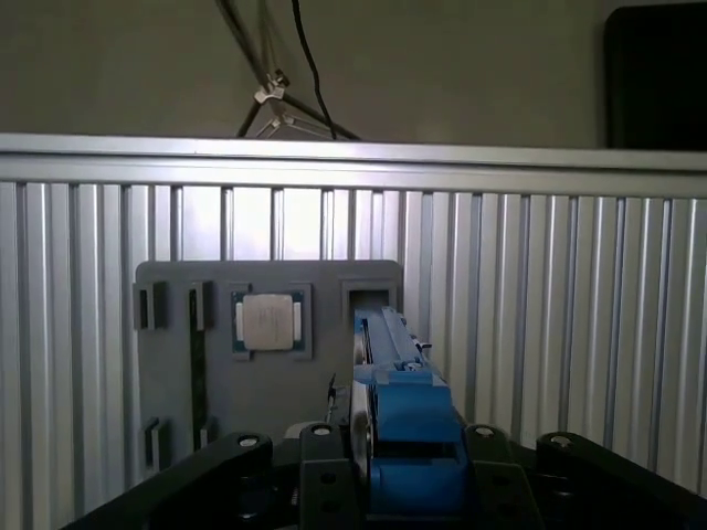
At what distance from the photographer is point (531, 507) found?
82 mm

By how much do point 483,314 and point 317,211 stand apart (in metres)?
0.16

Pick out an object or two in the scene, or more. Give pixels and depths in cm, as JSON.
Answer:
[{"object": "small square chip", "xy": [266, 322], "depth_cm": 32.6}]

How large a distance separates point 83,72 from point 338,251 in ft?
3.73

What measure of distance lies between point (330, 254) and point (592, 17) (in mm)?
1256

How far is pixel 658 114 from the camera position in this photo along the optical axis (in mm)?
1085

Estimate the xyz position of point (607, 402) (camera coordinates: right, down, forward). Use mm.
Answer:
(215, 111, 366)

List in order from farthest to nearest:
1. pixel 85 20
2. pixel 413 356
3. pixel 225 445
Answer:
pixel 85 20 > pixel 413 356 > pixel 225 445

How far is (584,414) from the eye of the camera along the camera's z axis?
363mm

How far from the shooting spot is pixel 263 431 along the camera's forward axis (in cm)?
34.4

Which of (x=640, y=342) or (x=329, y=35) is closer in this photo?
(x=640, y=342)

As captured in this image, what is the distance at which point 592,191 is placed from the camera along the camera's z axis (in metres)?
0.36

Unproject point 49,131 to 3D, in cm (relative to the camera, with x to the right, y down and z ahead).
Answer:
(-78.9, -36.2, 112.4)

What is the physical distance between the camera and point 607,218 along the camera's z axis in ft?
1.18

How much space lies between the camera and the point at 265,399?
13.46 inches

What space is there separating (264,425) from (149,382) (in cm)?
9.5

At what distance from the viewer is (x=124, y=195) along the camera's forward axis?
0.34m

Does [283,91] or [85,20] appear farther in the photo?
[85,20]
